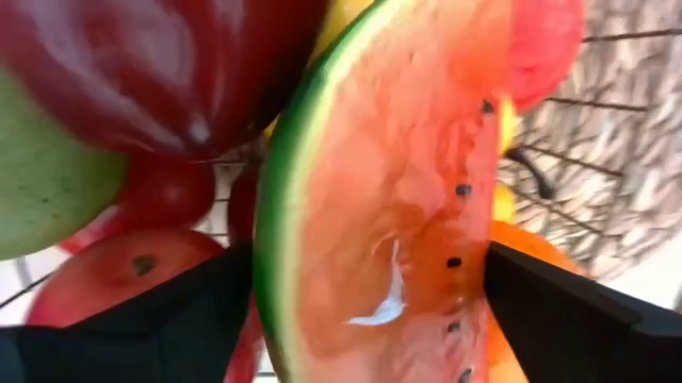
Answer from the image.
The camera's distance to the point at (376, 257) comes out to eight centimetres.
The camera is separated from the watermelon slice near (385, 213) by seven centimetres.
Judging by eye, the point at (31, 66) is six centimetres from the camera.
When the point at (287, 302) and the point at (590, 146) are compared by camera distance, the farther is the point at (590, 146).
